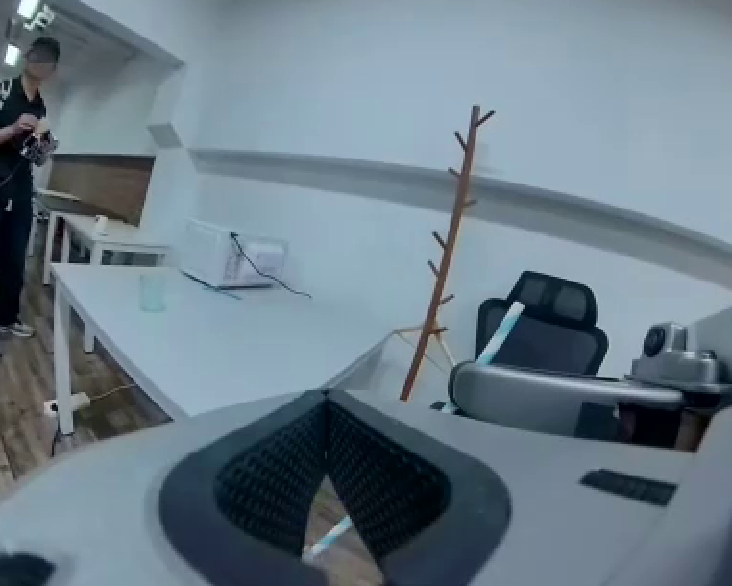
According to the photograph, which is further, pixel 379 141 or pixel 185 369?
pixel 379 141

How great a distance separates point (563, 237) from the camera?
117.0 cm

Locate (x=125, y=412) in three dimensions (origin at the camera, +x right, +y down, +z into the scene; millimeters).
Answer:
(-1142, 635, 1109)

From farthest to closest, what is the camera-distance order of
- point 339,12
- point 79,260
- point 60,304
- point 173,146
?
point 79,260
point 173,146
point 339,12
point 60,304

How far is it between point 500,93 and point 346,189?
890 millimetres

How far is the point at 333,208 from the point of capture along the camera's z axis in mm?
1507

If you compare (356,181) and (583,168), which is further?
(356,181)

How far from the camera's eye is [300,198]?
1.57 m

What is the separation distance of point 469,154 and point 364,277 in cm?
75.9

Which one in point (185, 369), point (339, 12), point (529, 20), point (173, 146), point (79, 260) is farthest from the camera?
point (79, 260)

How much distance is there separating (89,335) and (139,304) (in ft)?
4.10

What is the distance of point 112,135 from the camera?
2.25 metres

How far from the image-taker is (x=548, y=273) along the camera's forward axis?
1204 mm

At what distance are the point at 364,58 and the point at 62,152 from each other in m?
5.38

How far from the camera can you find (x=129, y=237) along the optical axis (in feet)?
5.05

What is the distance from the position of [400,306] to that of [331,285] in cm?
38.2

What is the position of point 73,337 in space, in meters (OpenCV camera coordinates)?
(-1.908, 0.375, 1.370)

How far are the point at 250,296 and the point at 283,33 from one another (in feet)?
5.71

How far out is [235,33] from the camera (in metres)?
1.52

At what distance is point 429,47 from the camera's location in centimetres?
114.9

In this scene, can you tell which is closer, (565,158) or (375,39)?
(565,158)

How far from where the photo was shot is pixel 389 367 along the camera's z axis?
144.3cm

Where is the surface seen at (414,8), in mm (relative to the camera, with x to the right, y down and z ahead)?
(325, -1521, 1143)
